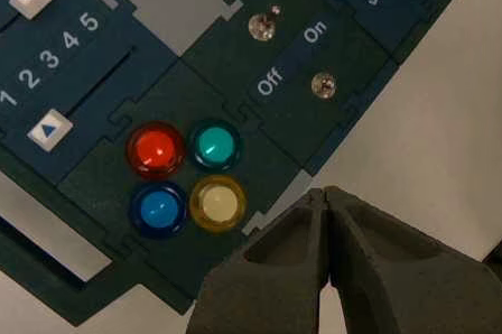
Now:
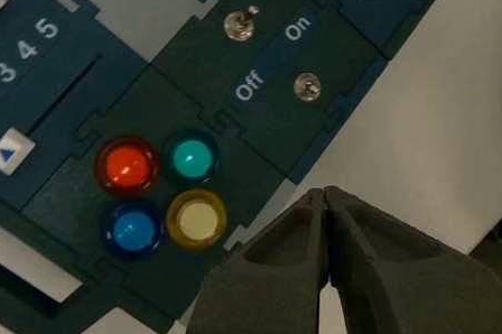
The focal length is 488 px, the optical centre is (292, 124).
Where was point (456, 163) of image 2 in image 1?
[465, 174]
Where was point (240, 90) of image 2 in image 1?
[261, 85]
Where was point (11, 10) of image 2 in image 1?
[58, 5]
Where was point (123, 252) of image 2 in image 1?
[148, 230]
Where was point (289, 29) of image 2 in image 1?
[307, 32]
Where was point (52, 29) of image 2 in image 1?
[93, 23]
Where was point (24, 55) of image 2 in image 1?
[67, 44]
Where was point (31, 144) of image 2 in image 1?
[70, 124]
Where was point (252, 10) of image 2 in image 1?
[275, 10]
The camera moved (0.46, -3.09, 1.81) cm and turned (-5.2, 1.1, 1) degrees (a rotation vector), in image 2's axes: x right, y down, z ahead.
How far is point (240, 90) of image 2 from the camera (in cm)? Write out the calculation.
Same point in image 1: (261, 85)
Lens distortion: small
With the camera's turn undone = (261, 85) rotated by (5.2, -1.1, -1) degrees = (250, 41)
Parallax in y = 41 - 90 = -49 px
Pixels from centre = 41 - 124 = -83 px
Depth = (focal length * move down - pixels from centre * move ahead) / parallax = (488 * (-3.09) - (-83) * 1.81) / (-49) = (-1507.92 - (-150.23)) / (-49) = -1357.69 / (-49) = 27.7 cm
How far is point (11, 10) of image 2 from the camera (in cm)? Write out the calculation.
Same point in image 1: (58, 5)
Lens distortion: small
With the camera's turn undone = (58, 5) rotated by (5.2, -1.1, -1) degrees = (37, -40)
Parallax in y = -40 - 10 = -50 px
Pixels from centre = -40 - 124 = -164 px
Depth = (focal length * move down - pixels from centre * move ahead) / parallax = (488 * (-3.09) - (-164) * 1.81) / (-50) = (-1507.92 - (-296.84)) / (-50) = -1211.08 / (-50) = 24.2 cm
